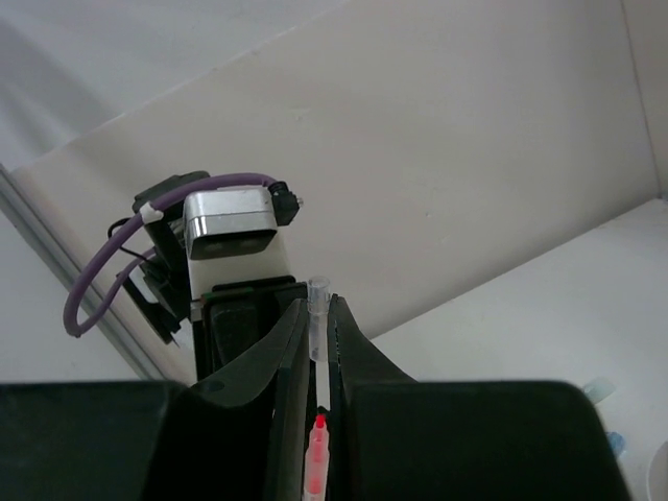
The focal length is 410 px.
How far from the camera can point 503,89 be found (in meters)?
0.71

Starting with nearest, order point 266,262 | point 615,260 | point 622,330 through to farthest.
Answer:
point 266,262 → point 622,330 → point 615,260

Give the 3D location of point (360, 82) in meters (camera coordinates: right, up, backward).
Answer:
(0.040, 0.279, -0.673)

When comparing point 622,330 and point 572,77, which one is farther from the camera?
point 572,77

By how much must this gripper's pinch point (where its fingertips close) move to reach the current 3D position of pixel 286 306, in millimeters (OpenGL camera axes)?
(-21, -9, -73)

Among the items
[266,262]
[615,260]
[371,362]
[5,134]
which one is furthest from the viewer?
[615,260]

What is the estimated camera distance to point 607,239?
29.50 inches

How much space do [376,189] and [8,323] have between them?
692 mm

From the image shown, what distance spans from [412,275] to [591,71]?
1.589ft

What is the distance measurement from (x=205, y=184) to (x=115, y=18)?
547mm

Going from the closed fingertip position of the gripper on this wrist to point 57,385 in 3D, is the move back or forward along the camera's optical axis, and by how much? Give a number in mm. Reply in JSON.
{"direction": "back", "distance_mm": 115}

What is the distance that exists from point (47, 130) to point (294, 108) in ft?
1.25

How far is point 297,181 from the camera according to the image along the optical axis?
27.93 inches

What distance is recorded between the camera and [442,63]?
0.68 meters

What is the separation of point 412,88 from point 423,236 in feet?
0.86

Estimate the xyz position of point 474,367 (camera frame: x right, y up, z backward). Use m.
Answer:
(0.211, -0.175, -0.626)

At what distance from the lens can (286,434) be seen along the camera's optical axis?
62 mm

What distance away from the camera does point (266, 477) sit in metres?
0.06

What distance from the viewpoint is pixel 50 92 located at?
0.61 metres

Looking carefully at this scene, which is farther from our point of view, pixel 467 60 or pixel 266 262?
pixel 467 60

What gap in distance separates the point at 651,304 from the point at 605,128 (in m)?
0.36

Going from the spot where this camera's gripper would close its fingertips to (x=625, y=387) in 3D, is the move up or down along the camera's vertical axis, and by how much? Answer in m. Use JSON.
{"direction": "down", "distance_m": 0.143}

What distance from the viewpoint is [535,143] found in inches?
29.70

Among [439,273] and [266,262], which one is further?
[439,273]

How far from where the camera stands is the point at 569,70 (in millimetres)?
721

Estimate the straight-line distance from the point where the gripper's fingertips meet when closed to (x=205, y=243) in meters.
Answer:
0.08

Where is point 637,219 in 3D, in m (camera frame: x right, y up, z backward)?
(0.564, 0.063, -0.763)
